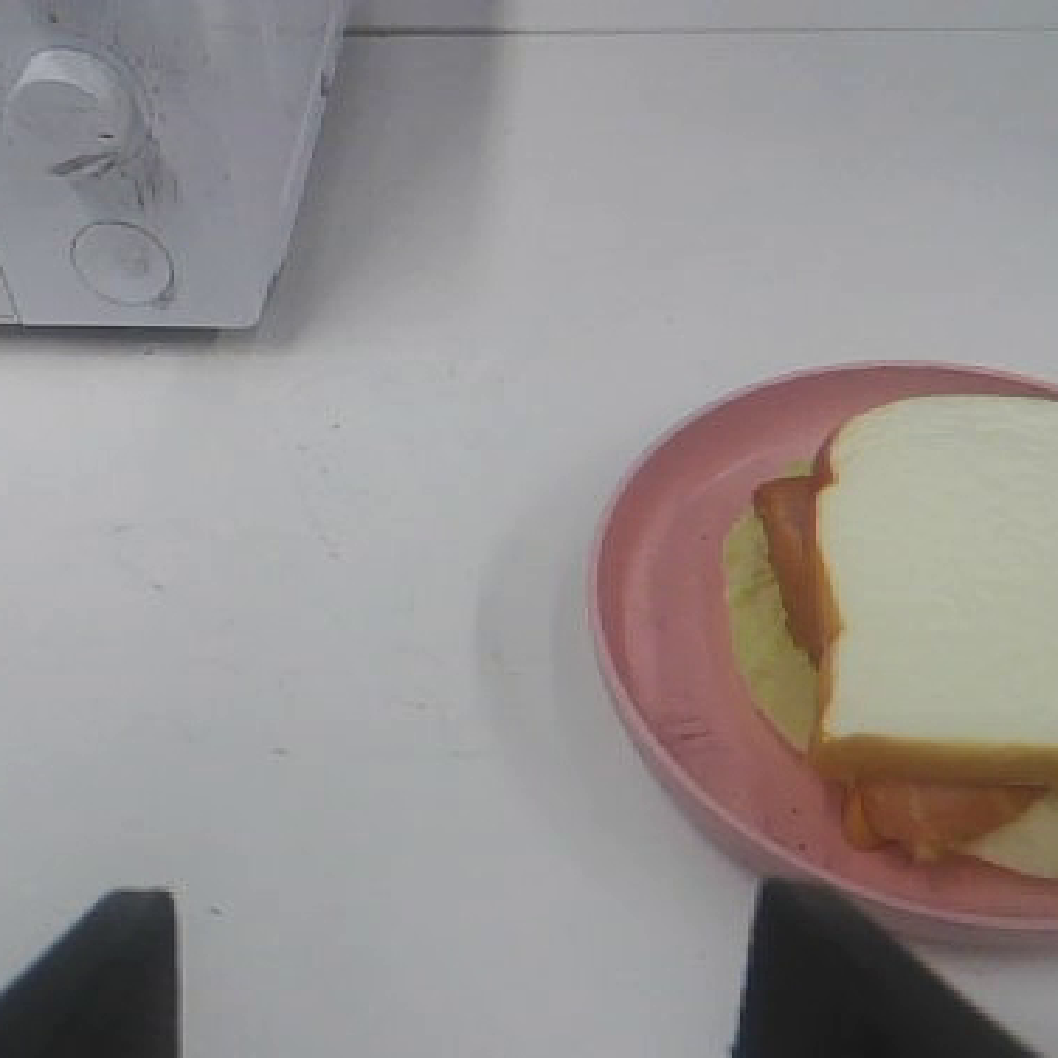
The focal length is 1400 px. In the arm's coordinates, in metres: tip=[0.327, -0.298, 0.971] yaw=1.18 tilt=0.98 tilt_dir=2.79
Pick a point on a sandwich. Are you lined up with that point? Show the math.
Sandwich: at (1008, 603)
Spot straight below the gripper: below the image
Offset right in the image ≈ 0.144 m
Offset up in the image ≈ 0.180 m
Image right, in the arm's axes = (cos(yaw), sin(yaw)) = (cos(1.18), sin(1.18)) = (0.381, 0.925)
Image up, in the arm's axes = (-sin(yaw), cos(yaw)) = (-0.925, 0.381)
Move = offset right · image right + offset up · image up = 0.144 · (0.381, 0.925) + 0.180 · (-0.925, 0.381) = (-0.112, 0.202) m
Target = tip + move = (0.327, -0.298) + (-0.112, 0.202) = (0.215, -0.096) m
Length of the move = √((-0.112)² + 0.202²) = 0.231 m
Lined up (within 0.02 m)? 0.231 ≥ 0.02, so no
